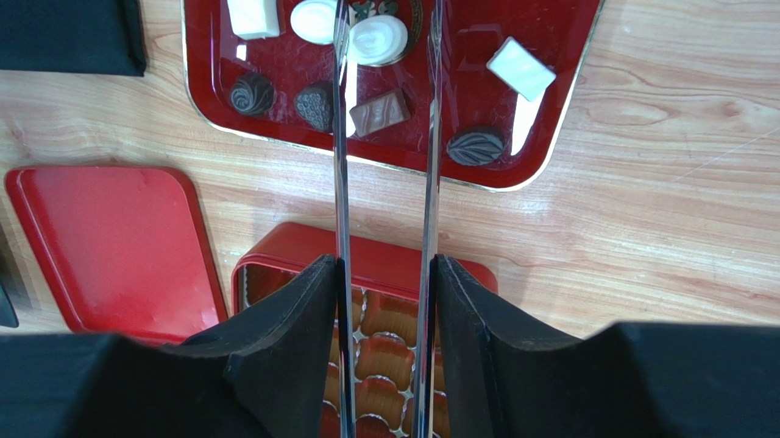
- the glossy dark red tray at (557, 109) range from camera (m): 0.226
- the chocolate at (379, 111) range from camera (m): 0.246
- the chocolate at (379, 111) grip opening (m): 0.020
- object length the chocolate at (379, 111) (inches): 1.4
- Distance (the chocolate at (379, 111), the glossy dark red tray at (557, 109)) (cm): 10.5
